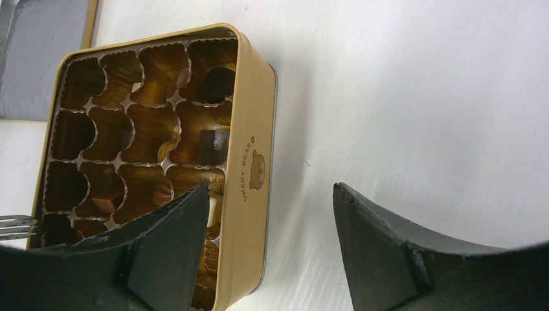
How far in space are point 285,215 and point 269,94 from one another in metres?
0.090

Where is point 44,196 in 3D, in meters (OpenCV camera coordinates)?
(-0.185, 0.032, 0.225)

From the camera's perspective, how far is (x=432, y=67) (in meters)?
0.178

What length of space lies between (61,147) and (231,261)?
0.600ft

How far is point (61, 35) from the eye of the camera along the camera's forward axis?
0.335 metres

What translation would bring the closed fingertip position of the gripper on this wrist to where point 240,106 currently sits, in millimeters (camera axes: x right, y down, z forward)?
(-18, -47, 20)

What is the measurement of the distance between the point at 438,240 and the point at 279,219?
0.137m

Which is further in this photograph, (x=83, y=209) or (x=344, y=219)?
(x=83, y=209)

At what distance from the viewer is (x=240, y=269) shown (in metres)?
0.172

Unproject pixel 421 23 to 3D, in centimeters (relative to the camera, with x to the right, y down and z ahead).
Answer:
(9.8, -8.9, 18.4)

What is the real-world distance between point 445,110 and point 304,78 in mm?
96

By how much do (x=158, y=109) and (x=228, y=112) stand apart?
0.059 m

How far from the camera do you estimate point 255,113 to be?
0.616ft

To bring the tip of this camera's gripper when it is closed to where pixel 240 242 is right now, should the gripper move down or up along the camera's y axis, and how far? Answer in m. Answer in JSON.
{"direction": "down", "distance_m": 0.036}

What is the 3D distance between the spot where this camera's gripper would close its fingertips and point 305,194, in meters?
0.056

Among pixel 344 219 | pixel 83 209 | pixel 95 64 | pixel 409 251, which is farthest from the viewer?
pixel 95 64

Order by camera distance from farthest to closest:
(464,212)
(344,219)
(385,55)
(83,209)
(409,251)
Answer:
(83,209)
(385,55)
(464,212)
(344,219)
(409,251)

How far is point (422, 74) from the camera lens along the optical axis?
0.180 m

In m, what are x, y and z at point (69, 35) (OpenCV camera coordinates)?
(-0.241, -0.143, 0.328)

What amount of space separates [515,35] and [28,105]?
477 millimetres

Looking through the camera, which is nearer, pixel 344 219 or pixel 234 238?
pixel 344 219

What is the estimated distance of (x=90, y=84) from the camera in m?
0.252

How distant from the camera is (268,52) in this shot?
8.89 inches

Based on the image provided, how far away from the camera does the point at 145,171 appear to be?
0.676ft

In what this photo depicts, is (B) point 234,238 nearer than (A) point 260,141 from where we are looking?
Yes

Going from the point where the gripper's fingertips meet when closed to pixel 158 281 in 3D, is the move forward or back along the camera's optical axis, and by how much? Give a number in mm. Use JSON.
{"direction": "back", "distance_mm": 68}

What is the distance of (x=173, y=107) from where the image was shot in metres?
0.203
